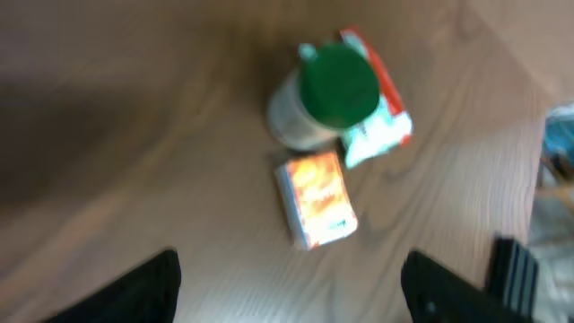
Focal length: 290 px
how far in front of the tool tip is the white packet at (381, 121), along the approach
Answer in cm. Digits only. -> 22.5
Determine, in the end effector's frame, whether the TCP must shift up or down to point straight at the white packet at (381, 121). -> down
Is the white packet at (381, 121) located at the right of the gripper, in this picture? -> Yes.
